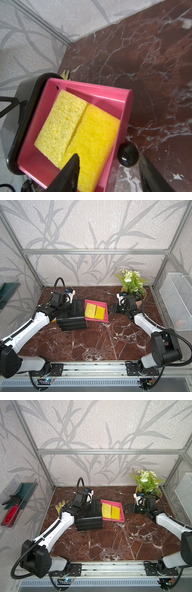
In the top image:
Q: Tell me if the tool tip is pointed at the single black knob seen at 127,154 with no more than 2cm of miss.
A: No
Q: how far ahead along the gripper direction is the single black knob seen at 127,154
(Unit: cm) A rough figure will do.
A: 3cm
